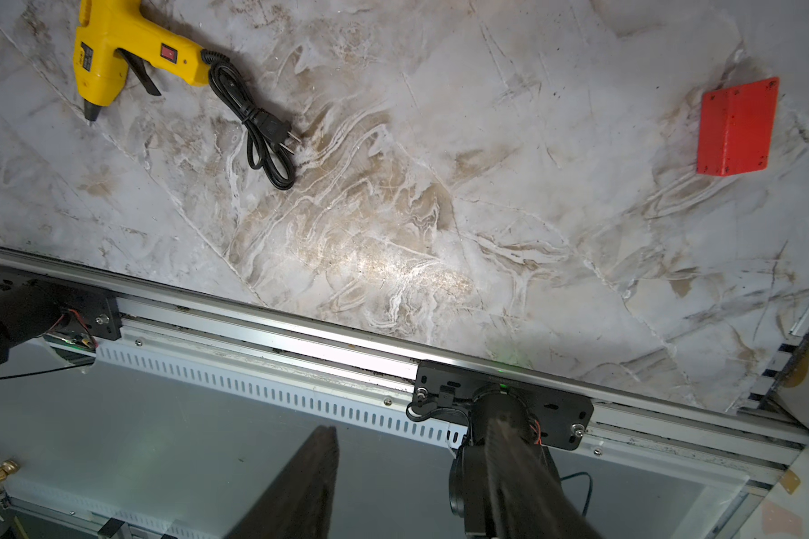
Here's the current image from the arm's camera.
Euclidean distance, fingertips → the red plastic block near (739, 109) in centimeters? Round it.
30
